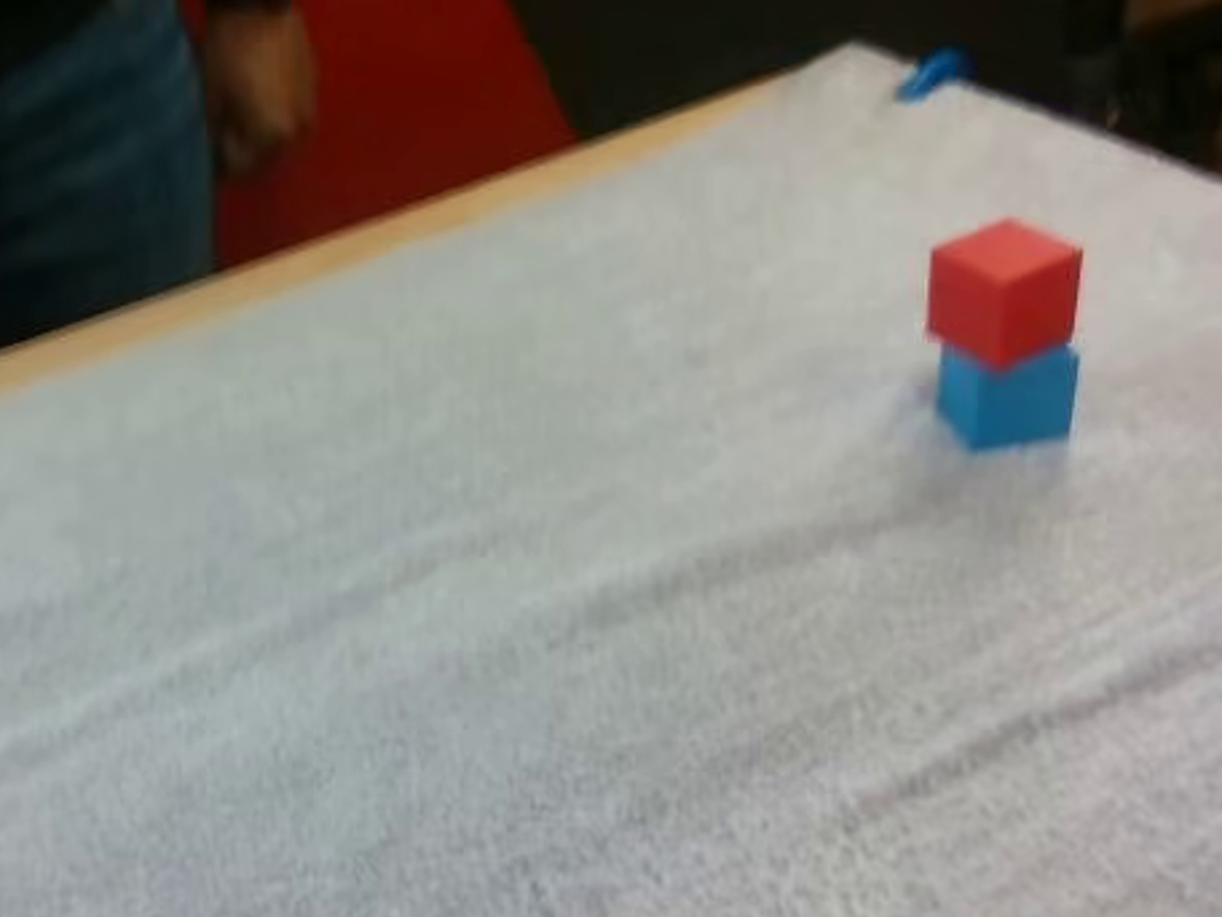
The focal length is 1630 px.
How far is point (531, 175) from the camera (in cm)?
89.4
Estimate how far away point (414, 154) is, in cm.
117.3
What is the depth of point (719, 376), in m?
0.714
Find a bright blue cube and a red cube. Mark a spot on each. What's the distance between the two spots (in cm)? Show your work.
Bright blue cube: pixel (1025, 406), depth ≈ 63.6 cm
Red cube: pixel (1006, 285), depth ≈ 60.5 cm
Gap in the image plane ≈ 4.6 cm
Depth gap = 63.6 − 60.5 = 3.1 cm
Straight-line distance = √(gap in the image plane² + depth gap²) = √(4.6² + 3.1²) = 5.5 cm
